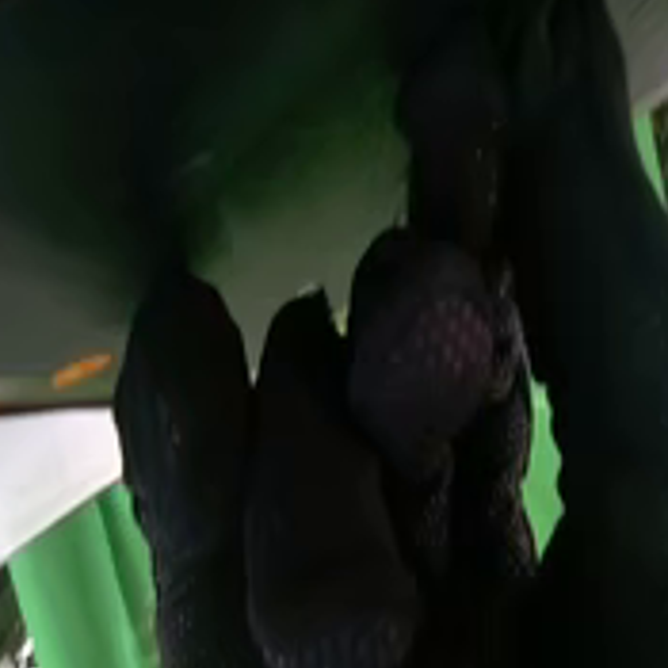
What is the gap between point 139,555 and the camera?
4.244 feet

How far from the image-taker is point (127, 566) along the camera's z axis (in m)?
1.29

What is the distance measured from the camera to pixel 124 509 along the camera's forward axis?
1309 mm

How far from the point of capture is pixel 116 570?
4.223 ft

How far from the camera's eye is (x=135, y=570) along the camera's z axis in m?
1.29

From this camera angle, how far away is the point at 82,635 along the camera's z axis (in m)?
1.26

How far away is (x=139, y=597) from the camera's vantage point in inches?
50.45
